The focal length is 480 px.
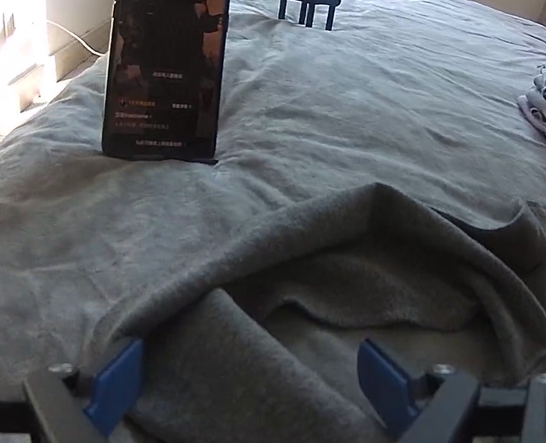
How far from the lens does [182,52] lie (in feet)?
0.95

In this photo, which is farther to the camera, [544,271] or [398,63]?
[398,63]

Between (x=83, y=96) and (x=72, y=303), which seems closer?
(x=72, y=303)

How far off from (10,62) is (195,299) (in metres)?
1.31

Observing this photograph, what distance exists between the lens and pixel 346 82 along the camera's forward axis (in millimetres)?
442

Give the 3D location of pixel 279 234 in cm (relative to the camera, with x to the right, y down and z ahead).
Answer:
(0.2, 0.5, 19.4)

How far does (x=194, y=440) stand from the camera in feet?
0.44

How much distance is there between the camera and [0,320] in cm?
16.3

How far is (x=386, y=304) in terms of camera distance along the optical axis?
0.688ft

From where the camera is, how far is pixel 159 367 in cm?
15.1

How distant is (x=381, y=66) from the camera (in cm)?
51.7

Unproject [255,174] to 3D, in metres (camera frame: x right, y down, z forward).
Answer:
(-0.011, -0.029, 0.296)

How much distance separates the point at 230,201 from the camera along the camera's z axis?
0.848ft

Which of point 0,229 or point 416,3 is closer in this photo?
point 0,229

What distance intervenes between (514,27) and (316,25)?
0.76 metres

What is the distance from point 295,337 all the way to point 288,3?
0.63 metres

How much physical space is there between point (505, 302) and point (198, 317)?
0.15 meters

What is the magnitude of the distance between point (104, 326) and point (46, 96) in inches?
57.50

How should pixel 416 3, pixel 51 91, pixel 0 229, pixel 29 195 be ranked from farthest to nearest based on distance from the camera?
pixel 51 91
pixel 416 3
pixel 29 195
pixel 0 229

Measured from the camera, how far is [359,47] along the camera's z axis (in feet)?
1.90

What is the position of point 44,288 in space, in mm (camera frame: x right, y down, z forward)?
(-95, 28, 182)

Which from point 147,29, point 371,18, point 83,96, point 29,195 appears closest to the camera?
point 29,195

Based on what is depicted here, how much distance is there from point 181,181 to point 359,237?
0.11 meters
